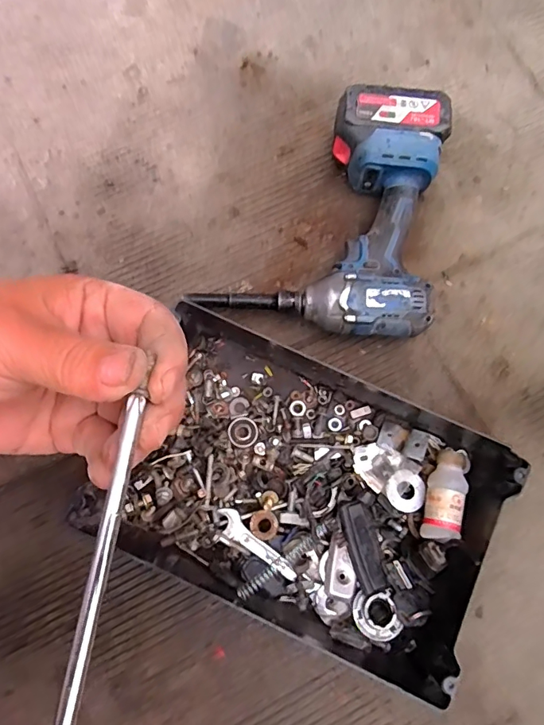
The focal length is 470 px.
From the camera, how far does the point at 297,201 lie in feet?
1.74

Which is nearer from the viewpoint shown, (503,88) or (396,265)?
(396,265)

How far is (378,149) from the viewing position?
46.7cm

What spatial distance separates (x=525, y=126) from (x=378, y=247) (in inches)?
10.51

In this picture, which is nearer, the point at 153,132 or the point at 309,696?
the point at 309,696

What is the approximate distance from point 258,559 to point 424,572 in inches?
5.83

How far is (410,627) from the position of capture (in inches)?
16.46

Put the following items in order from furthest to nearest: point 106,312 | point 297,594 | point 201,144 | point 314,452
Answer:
point 201,144 → point 314,452 → point 297,594 → point 106,312

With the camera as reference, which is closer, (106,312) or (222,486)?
(106,312)

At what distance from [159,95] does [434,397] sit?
1.525 feet

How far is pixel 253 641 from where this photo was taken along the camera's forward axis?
440 millimetres

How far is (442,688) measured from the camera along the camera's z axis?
1.171 ft

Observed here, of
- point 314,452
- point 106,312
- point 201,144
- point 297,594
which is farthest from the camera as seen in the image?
point 201,144

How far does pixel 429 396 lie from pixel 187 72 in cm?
46.6

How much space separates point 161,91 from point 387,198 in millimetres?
297

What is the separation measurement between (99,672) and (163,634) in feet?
0.21

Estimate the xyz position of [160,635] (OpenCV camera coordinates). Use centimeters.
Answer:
(-10.4, 25.5, 43.9)

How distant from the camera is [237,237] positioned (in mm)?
520

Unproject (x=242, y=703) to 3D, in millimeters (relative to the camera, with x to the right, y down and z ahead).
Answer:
(-26, 311, 428)

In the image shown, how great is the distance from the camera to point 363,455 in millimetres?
460

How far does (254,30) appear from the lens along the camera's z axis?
0.57 metres

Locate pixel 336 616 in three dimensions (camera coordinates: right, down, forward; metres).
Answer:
(0.058, 0.228, 0.423)

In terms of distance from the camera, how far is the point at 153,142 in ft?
1.77
